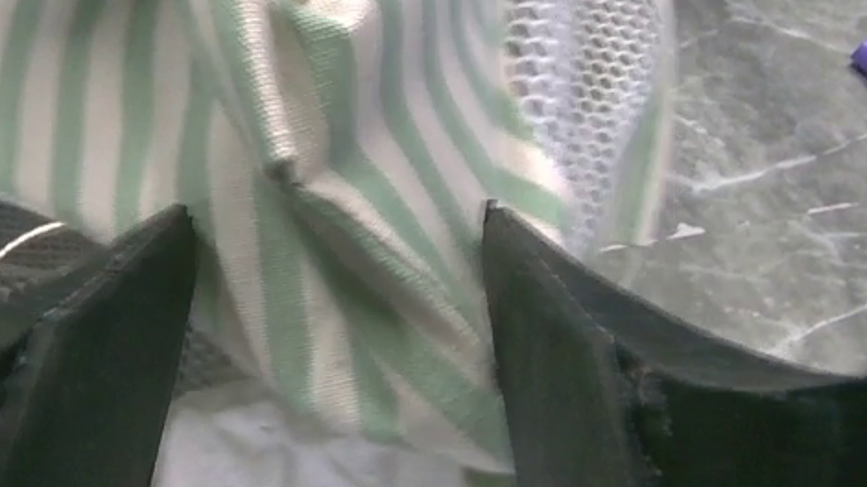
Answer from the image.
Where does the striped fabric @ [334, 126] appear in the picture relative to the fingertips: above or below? above
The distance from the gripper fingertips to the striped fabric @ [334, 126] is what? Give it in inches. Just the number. 1.4
